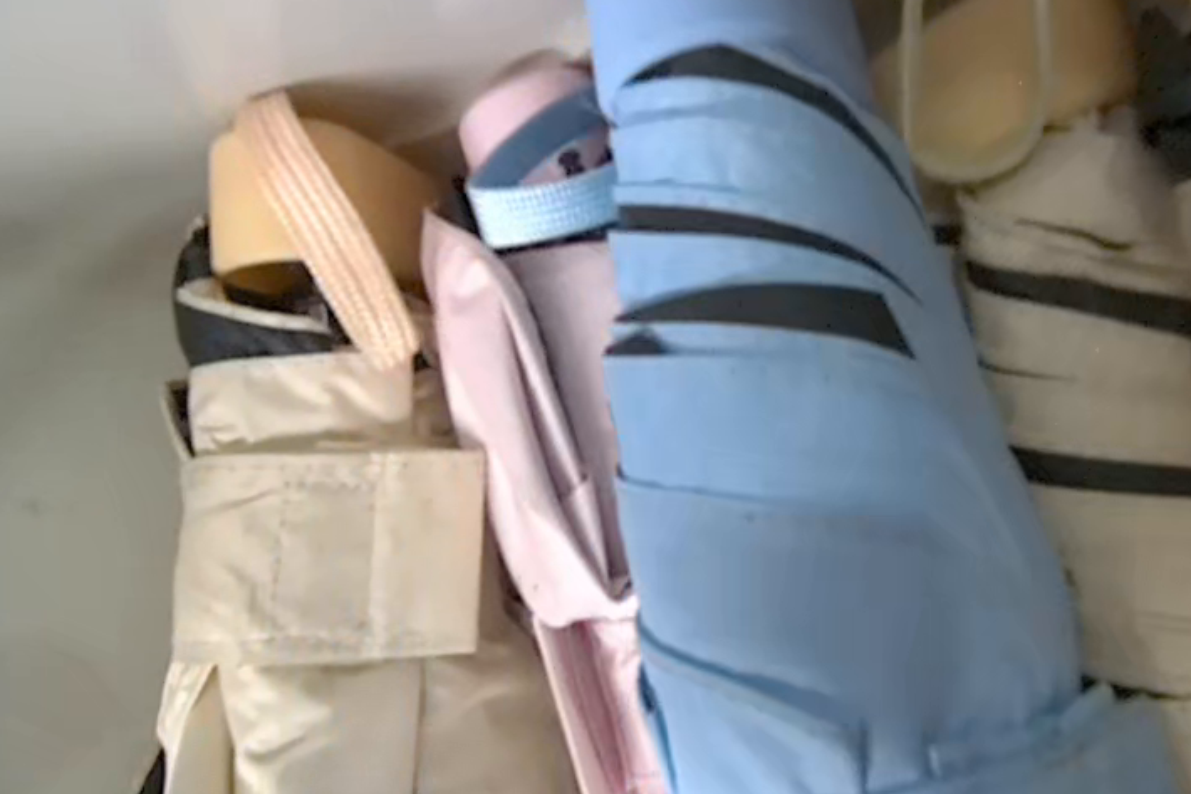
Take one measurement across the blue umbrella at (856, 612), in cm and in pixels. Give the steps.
Physical size ≈ 5.3 cm
Edges: (645, 655), (1061, 572)
Size in pixels = √((1061 - 645)² + (655 - 572)²) = 424 px
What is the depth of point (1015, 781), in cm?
12.8
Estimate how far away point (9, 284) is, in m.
0.207
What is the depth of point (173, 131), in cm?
19.0
